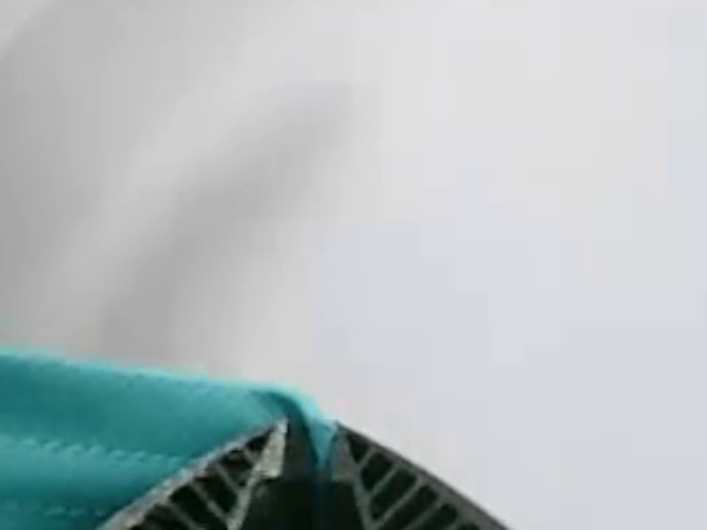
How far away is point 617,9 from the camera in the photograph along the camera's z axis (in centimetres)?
81.4

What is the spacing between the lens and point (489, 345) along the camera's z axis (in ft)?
2.379

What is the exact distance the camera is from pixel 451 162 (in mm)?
842

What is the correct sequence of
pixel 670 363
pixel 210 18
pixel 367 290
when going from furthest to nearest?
pixel 210 18
pixel 367 290
pixel 670 363

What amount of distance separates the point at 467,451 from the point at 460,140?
11.11 inches

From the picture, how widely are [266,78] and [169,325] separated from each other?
11.37 inches

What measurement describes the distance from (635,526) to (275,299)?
1.317 feet

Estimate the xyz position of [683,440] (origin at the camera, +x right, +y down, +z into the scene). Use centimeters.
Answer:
(19.9, 10.6, 60.0)

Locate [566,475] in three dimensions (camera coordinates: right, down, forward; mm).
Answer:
(136, 135, 637)

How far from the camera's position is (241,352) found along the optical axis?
2.904ft

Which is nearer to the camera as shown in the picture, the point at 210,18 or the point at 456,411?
the point at 456,411

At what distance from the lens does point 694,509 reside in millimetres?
575

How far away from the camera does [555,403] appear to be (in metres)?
0.667

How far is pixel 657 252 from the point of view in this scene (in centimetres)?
67.6

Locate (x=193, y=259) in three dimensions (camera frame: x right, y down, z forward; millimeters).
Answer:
(-158, -5, 993)

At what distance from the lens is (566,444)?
64.7cm

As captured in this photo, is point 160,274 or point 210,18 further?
point 210,18

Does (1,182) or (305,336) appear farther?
(1,182)

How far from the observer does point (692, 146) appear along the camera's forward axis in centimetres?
70.2

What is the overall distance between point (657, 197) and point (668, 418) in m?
0.167

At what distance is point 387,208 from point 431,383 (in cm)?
18.3

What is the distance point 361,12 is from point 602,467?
575 mm

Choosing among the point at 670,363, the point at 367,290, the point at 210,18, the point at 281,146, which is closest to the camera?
the point at 670,363
